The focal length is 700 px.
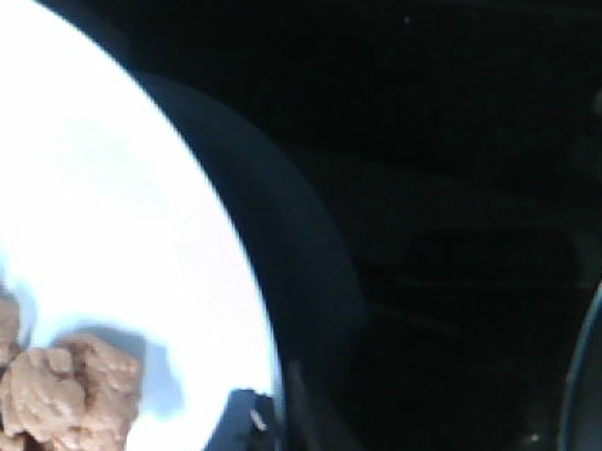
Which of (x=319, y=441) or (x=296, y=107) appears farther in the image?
(x=296, y=107)

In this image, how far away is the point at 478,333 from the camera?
141 mm

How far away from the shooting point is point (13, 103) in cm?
15.4

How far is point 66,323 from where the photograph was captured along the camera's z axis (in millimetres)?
158

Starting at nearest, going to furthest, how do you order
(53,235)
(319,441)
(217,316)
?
(319,441)
(217,316)
(53,235)

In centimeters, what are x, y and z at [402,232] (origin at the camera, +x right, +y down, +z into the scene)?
(2.1, 0.2, 14.6)

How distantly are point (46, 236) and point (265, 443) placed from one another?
0.089m

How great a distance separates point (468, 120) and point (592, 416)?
2.41 inches

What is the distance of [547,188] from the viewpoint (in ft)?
0.459

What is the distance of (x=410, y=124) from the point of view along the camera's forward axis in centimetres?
14.7

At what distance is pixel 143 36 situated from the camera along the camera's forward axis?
16.5 centimetres

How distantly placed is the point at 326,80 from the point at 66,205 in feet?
0.211

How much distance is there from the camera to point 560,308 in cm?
13.8

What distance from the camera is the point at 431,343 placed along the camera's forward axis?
143 mm

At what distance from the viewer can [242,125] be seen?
0.157m

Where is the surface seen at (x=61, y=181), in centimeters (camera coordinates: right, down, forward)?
(-5.4, -1.0, 15.6)

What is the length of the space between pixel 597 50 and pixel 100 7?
0.110 meters

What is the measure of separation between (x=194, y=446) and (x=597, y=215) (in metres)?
0.092

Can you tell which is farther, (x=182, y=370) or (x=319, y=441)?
(x=182, y=370)

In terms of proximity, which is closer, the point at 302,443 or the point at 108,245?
the point at 302,443

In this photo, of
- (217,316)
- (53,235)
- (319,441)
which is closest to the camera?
(319,441)

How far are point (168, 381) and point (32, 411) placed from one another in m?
0.030

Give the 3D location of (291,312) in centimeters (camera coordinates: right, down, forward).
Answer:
(-0.2, 1.8, 14.7)
